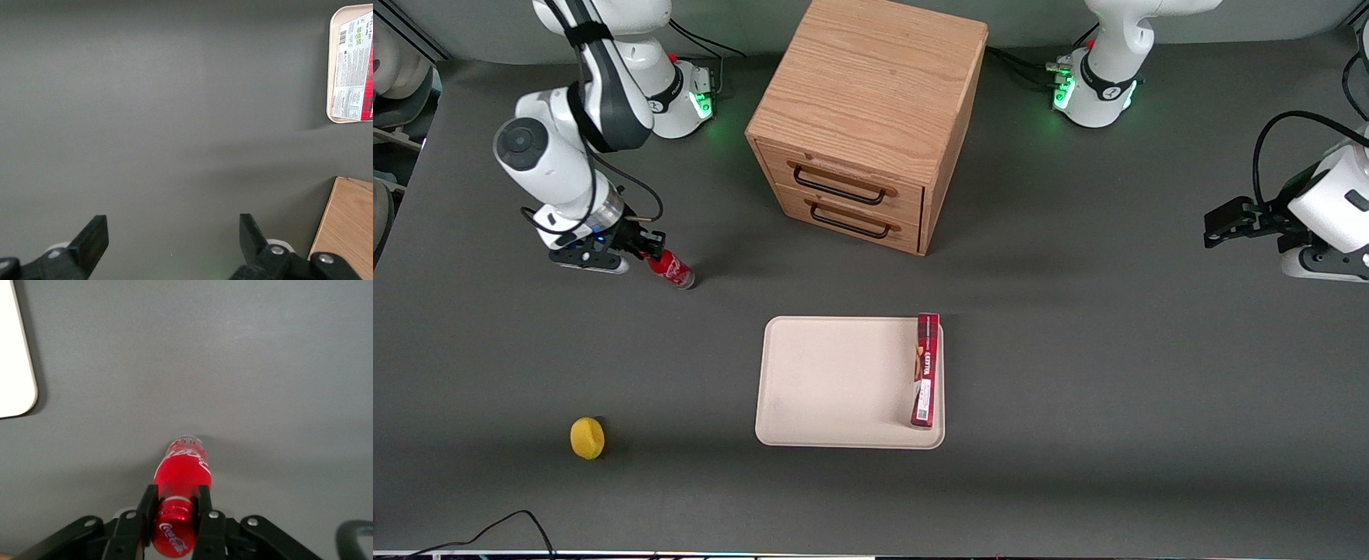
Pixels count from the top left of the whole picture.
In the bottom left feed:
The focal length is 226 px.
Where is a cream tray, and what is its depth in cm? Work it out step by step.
Pixel: (14, 367)
Edges: (19, 304), (19, 416)
Apparent size = 416 − 304 = 112 px
True size ≈ 15.3 cm
Distance from the camera = focal length × true size / apparent size = 226 × 15.3 / 112 = 30.9 cm
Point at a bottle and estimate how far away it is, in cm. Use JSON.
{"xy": [183, 467], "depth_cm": 17.4}
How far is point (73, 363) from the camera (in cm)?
31.5
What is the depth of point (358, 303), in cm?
31.3
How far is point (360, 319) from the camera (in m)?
0.316
